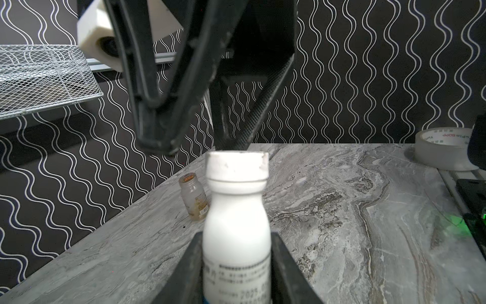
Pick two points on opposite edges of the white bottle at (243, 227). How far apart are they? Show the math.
True size ≈ 3.0 cm
Opposite edges: (203, 227), (269, 227)
Size in the image = 269 − 203 = 66 px
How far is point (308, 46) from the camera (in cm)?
51.0
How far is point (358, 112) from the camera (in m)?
0.51
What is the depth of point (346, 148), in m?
0.49
